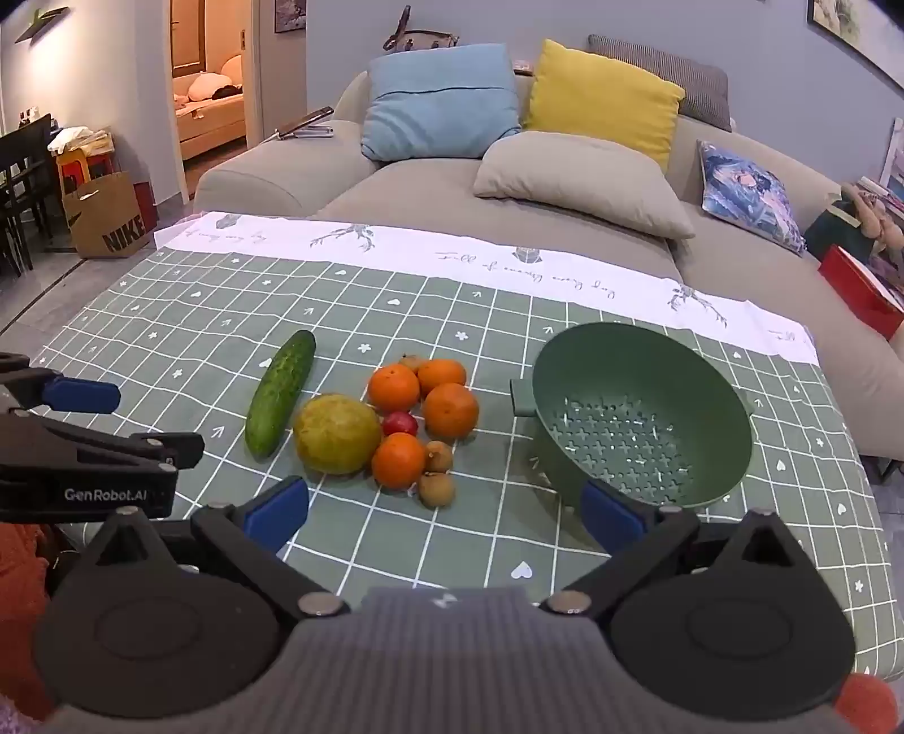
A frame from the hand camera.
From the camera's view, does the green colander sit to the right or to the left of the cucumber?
right
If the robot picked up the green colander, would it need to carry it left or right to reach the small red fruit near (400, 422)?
left
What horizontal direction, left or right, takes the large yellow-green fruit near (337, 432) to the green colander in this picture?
right
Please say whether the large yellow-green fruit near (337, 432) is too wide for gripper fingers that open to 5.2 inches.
nope
